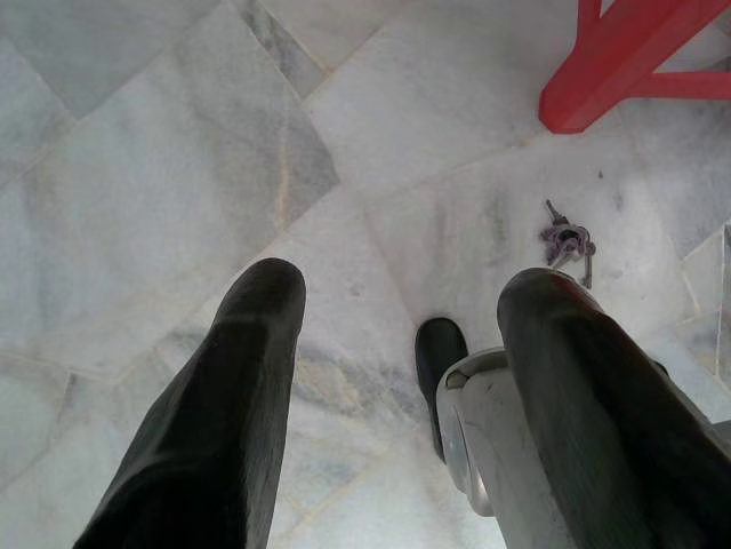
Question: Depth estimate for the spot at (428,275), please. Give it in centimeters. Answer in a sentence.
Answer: The spot at (428,275) sits about 64.8 cm away.

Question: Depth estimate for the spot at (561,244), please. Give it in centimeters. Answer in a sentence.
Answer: The spot at (561,244) sits about 64.0 cm away.

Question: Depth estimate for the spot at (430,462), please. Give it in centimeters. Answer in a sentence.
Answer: The spot at (430,462) sits about 63.5 cm away.

